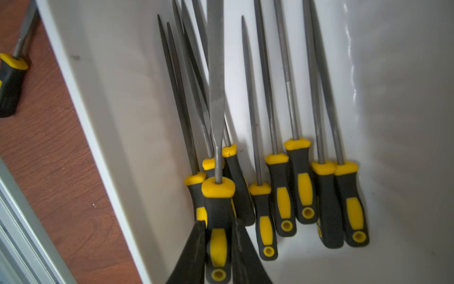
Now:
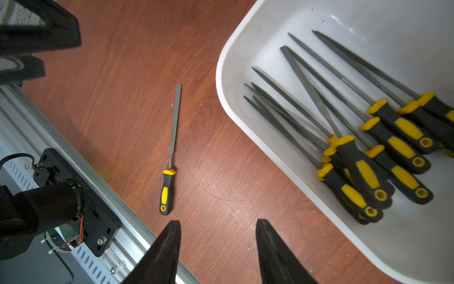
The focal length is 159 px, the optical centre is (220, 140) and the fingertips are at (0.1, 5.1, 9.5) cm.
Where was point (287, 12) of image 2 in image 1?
out of view
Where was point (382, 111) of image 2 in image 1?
[297, 154]
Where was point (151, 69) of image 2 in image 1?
out of view
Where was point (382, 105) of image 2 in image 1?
[303, 147]
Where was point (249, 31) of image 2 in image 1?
out of view
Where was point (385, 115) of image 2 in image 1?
[296, 160]
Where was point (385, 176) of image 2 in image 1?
[249, 219]
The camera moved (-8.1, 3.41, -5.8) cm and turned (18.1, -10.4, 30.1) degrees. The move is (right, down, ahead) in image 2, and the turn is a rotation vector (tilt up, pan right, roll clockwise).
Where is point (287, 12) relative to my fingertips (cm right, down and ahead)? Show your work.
Same point in image 1: out of view, so can't triangulate
Depth by eye ≈ 17.5 cm
Right of the camera ≈ 7.4 cm
Down from the camera ≈ -13.1 cm
From the fingertips = (right, down, depth) - fingertips = (7.4, -13.1, 17.5) - (0.1, 5.1, 9.5) = (7.3, -18.2, 8.0) cm
Would closing now pinch that exact spot? no
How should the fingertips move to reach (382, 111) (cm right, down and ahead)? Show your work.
Same point in image 1: (297, 154)
Lens distortion: small
Corrected for the turn = (297, 154) rotated by (-18.1, 10.4, -30.1) degrees = (349, 153)
Shift in y = 153 - 111 = 42 px
Pixels from centre = 153 - 140 = 13 px
Depth = (focal length * move down - pixels from centre * move ahead) / shift = (159 * 3.41 - 13 * (-5.8)) / 42 = (542.19 - (-75.4)) / 42 = 617.59 / 42 = 14.7 cm
Right of the camera ≈ 15.0 cm
Down from the camera ≈ -2.5 cm
From the fingertips = (right, down, depth) - fingertips = (15.0, -2.5, 14.7) - (0.1, 5.1, 9.5) = (14.9, -7.6, 5.2) cm
Would closing now pinch that exact spot? no
